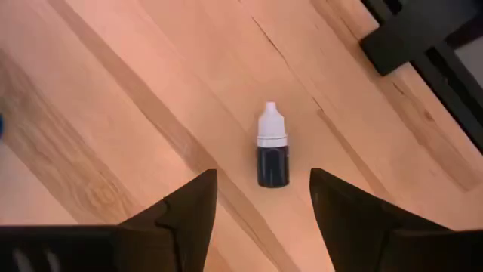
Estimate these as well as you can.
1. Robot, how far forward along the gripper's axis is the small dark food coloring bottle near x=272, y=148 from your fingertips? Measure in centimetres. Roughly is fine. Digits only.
3
